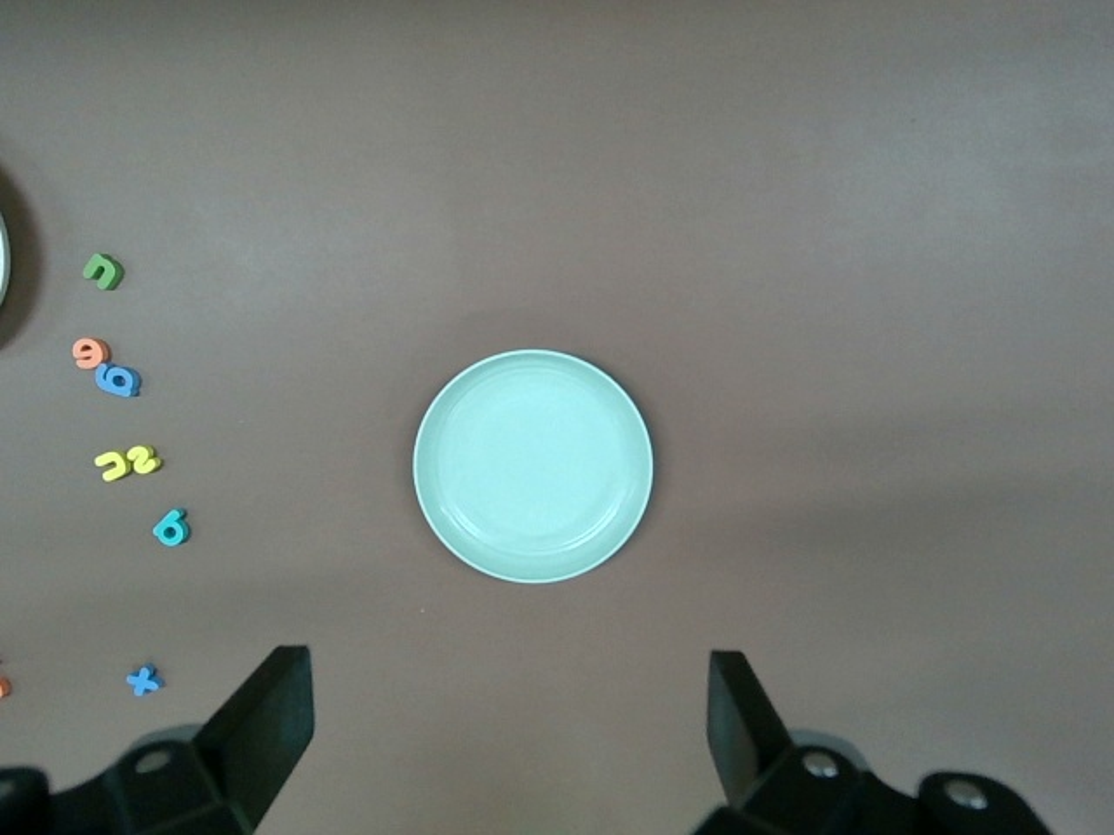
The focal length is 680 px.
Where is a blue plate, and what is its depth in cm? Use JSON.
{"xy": [531, 451], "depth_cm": 57.7}
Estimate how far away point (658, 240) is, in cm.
55.2
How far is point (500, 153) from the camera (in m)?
0.543
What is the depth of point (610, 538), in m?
0.574
